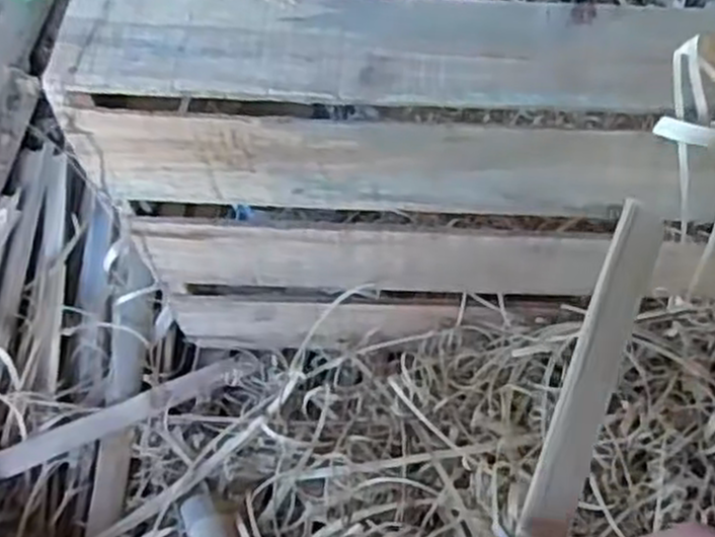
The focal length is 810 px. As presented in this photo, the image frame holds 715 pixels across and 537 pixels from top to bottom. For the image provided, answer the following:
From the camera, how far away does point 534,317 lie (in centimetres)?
71.5

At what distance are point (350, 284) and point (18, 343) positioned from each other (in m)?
0.378

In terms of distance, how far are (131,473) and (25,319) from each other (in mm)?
203

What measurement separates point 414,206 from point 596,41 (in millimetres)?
170

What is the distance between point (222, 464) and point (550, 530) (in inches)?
22.67

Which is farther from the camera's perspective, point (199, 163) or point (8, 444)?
point (8, 444)

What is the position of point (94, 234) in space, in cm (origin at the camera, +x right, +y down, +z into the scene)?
(-27.6, -3.3, 90.2)

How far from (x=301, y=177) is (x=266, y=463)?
0.306 m

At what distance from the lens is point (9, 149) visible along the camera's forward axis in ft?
3.302

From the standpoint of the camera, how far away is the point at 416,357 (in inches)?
28.98

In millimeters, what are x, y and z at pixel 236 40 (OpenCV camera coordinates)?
(-76, -148, 554)

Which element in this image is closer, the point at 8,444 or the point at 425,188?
the point at 425,188

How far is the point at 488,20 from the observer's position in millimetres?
552

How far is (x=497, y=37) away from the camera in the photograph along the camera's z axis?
1.783 ft

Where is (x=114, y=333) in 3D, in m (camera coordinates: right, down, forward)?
(-0.244, 0.070, 0.853)

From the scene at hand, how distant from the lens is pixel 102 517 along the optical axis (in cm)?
76.3

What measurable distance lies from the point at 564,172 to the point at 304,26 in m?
0.202

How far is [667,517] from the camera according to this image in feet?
2.003

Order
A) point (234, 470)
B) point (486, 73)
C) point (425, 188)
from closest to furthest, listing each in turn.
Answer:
1. point (486, 73)
2. point (425, 188)
3. point (234, 470)

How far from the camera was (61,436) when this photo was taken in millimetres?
792

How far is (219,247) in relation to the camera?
26.41 inches

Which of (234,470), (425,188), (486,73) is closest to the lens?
(486,73)
